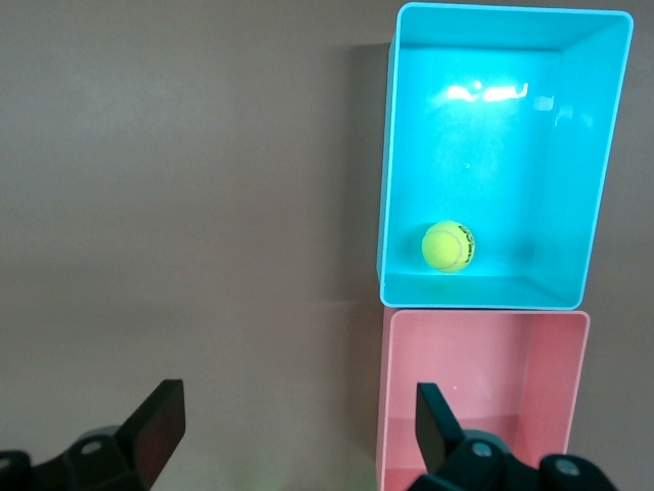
[request] Say the depth of the surface at (584, 83). A rough figure will do.
[reply] 45 cm
[request] Say the depth of the surface at (497, 146). A rough figure will do.
[reply] 52 cm
[request] Say the depth of the surface at (404, 250). A rough figure will do.
[reply] 55 cm
[request] Say the depth of the surface at (79, 465). A rough figure will do.
[reply] 10 cm
[request] Say the depth of the surface at (533, 255). A rough figure will do.
[reply] 55 cm
[request] Say the depth of the surface at (18, 345). A rough figure will do.
[reply] 57 cm
[request] Estimate the real-world distance between the surface at (18, 345) and the surface at (497, 146). A rough figure will do.
[reply] 72 cm
[request] So how far away from us is the surface at (500, 125) in this picture? A rough figure will do.
[reply] 51 cm
